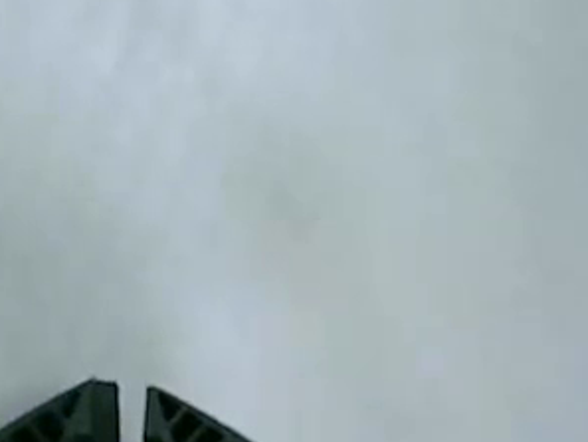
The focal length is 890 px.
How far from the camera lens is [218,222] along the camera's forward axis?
5.32 inches

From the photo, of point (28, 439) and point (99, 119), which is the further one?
point (99, 119)

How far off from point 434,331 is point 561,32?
47 mm

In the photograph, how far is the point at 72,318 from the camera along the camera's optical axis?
5.24 inches

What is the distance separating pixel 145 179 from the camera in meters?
0.135

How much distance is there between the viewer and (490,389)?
0.135 m

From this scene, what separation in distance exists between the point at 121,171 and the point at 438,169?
0.047m

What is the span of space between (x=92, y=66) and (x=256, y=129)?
0.027 metres

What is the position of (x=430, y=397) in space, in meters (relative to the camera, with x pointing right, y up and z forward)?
(0.020, -0.026, 0.135)

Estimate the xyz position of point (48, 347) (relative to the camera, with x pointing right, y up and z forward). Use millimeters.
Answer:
(-37, -19, 133)

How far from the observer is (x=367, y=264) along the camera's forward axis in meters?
0.136

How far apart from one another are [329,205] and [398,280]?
0.015 meters

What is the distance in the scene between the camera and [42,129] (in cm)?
13.5

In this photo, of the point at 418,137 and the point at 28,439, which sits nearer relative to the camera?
the point at 28,439

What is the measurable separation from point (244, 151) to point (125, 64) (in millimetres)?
23

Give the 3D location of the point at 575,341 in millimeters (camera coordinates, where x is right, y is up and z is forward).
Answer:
(40, -18, 136)

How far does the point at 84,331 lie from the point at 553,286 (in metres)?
0.070

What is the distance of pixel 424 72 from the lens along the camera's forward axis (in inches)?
5.45

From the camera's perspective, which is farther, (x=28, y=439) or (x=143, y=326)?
(x=143, y=326)

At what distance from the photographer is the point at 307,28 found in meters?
0.138

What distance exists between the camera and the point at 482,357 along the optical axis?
135 millimetres
